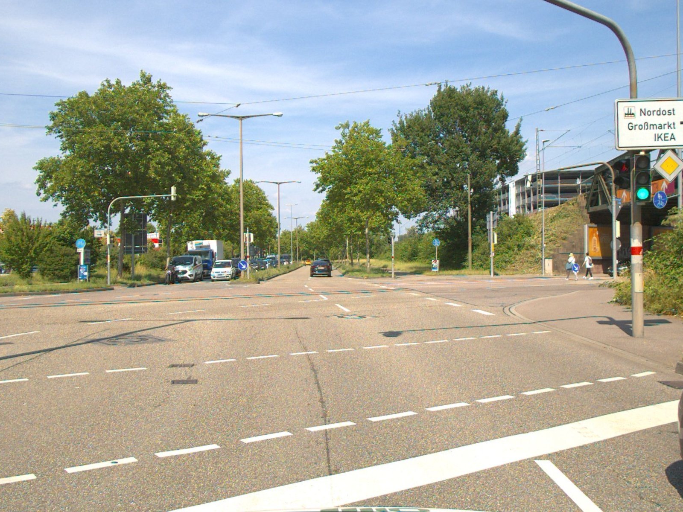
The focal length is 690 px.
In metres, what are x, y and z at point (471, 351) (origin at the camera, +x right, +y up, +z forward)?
(2.04, -1.43, 10.83)

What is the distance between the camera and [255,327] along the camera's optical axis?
14.2 metres

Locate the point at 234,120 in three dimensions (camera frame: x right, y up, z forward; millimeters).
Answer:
(-6772, 8249, 43840)

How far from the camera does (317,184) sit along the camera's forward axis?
5986 cm

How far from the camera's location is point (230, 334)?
13.0 meters

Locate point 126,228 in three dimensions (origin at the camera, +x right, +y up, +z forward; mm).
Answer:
(-14900, 1863, 47798)

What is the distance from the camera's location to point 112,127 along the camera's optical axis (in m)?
44.4

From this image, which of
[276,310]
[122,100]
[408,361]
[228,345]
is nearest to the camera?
[408,361]

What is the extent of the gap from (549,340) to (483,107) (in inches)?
2143

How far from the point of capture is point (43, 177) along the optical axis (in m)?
45.7

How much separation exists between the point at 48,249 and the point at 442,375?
48763 mm

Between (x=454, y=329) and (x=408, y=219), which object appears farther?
(x=408, y=219)

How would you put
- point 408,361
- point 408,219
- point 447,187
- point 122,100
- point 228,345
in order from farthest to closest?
point 447,187
point 408,219
point 122,100
point 228,345
point 408,361

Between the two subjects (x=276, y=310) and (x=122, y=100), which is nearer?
(x=276, y=310)

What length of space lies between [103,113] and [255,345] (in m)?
41.9

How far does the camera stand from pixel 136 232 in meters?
48.1

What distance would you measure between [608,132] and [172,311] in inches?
470

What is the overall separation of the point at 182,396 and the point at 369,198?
49.1 metres

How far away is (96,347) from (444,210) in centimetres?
5460

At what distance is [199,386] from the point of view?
7996mm

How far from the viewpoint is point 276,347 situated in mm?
11193

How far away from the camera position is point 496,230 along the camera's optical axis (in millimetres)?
61636
